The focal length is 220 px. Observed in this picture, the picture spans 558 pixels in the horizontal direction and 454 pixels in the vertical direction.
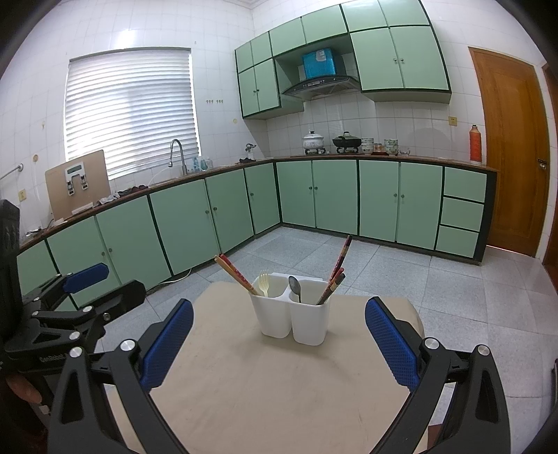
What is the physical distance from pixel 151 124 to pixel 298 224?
1910mm

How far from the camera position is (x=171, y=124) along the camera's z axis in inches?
69.96

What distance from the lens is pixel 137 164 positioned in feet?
5.321

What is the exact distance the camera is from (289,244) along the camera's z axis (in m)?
2.058

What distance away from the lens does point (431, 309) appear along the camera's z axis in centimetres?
98.1

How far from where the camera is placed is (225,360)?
37.4 centimetres

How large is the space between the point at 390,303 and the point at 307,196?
5.857 ft

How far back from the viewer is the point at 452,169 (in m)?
1.123

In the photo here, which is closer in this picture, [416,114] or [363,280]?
[363,280]

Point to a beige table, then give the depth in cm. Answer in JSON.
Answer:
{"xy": [265, 384], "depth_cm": 31.7}

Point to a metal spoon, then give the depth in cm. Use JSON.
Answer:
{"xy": [295, 288], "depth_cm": 38.7}

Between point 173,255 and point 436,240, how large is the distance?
7.013ft

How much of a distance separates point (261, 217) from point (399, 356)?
2209 millimetres

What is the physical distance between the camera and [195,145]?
2043 millimetres

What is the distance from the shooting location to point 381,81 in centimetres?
126.3

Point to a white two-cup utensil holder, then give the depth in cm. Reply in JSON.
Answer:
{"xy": [291, 311], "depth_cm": 36.8}

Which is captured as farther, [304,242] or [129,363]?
[304,242]

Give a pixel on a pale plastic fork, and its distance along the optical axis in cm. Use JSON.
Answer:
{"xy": [264, 283], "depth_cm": 43.1}

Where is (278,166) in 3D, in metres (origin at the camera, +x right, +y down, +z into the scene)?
(-0.011, -0.777, 2.239)

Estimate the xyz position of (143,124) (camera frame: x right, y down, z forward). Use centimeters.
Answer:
(-131.6, -109.4, 155.7)

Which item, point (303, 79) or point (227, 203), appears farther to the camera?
point (303, 79)
